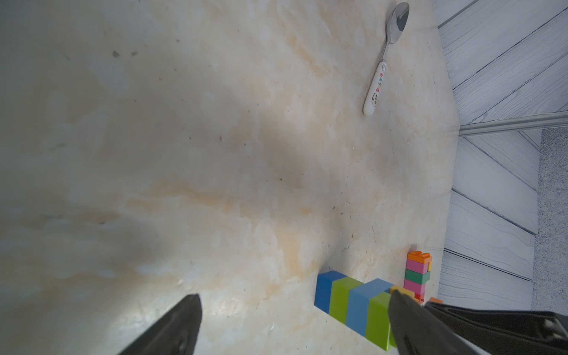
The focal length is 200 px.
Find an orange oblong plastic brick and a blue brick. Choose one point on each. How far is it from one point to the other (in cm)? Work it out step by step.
Orange oblong plastic brick: at (419, 256), depth ≈ 40.3 cm
Blue brick: at (361, 293), depth ≈ 18.3 cm
Difference in the image plane ≈ 19.8 cm
Depth difference = 40.3 - 18.3 = 22.0 cm
Distance = √(difference in the image plane² + depth difference²) = √(19.8² + 22.0²) = 29.6 cm
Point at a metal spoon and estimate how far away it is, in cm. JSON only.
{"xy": [397, 20], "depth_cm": 28.1}
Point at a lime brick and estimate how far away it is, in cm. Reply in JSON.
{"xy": [342, 286], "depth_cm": 19.5}
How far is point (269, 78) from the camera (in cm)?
15.4
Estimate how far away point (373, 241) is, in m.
0.299
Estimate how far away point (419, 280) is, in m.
0.394
